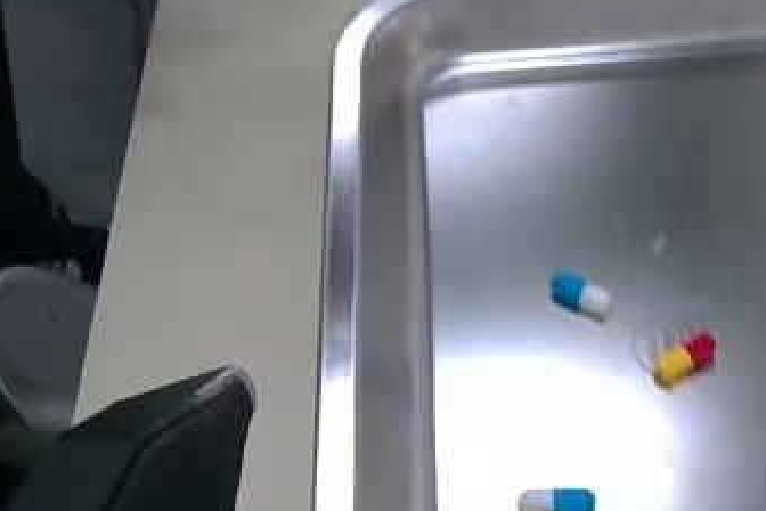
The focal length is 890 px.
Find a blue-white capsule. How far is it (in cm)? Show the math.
Location: (573, 293)
Edge pixels: (553, 281), (608, 309)
Span in the image = sqrt((608 - 553)**2 + (309 - 281)**2) = 62 px
Physical span ~ 1.9 cm
Distance from the camera = focal length * physical span / span in the image = 890 * 1.9 / 62 = 27.3 cm
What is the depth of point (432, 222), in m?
0.29
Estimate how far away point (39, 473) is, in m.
0.07
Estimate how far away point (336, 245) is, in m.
0.26
